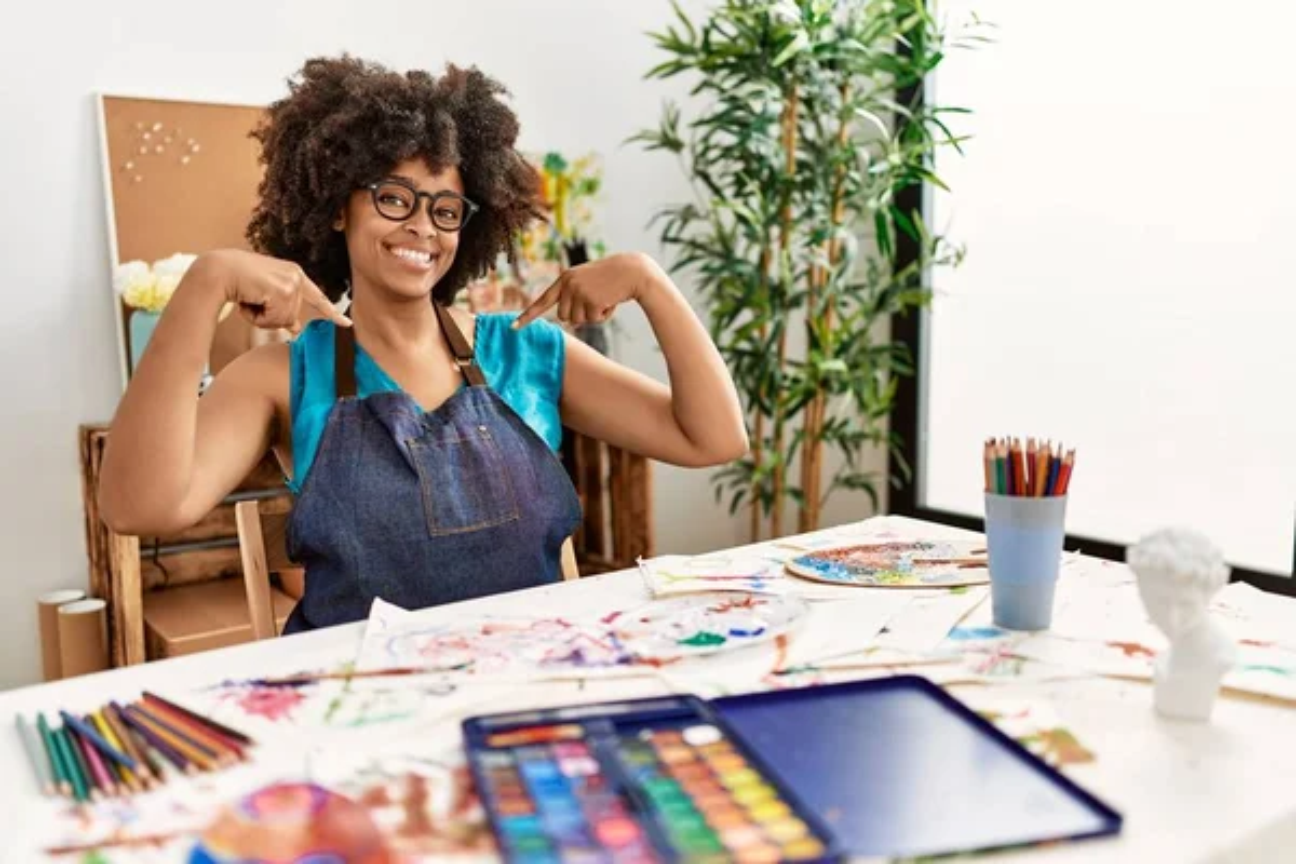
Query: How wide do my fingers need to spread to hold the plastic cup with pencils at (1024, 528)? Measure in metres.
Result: To grasp the plastic cup with pencils at (1024, 528), the gripper must open about 0.08 m.
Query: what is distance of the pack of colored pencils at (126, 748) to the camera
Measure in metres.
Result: Looking through the camera, the pack of colored pencils at (126, 748) is about 1.50 m away.
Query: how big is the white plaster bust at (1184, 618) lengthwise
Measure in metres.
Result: From one end to the other, the white plaster bust at (1184, 618) is roughly 0.17 m.
